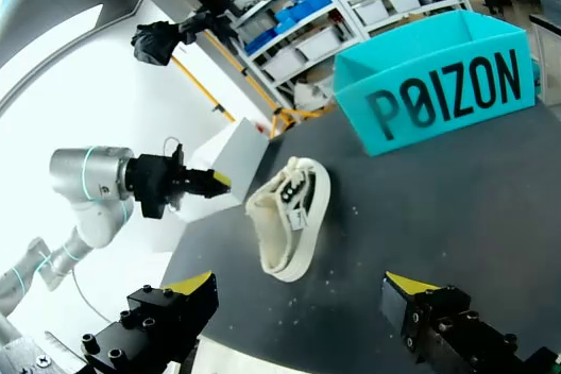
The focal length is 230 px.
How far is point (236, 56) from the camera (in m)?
1.956
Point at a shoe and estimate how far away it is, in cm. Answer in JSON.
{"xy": [286, 209], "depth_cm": 37.0}
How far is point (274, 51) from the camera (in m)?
2.378
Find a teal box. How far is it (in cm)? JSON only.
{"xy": [442, 73], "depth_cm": 26.3}
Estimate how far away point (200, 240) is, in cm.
67.8
